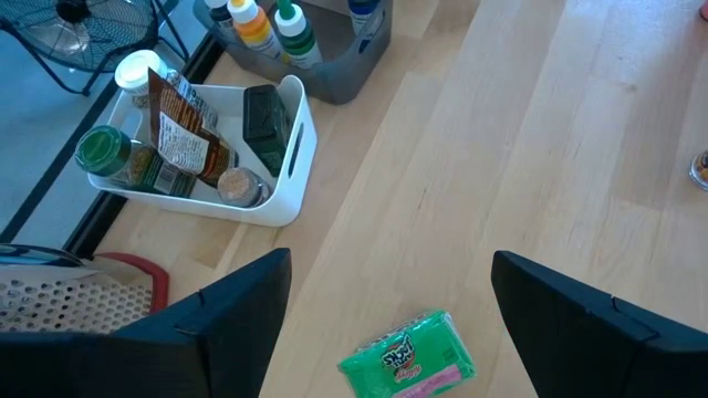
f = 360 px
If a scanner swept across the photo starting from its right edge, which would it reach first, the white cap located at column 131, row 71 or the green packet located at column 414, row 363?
the green packet
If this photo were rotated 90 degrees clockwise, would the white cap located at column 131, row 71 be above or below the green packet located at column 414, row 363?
above
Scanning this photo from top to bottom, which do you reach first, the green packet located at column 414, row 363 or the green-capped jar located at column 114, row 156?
the green-capped jar
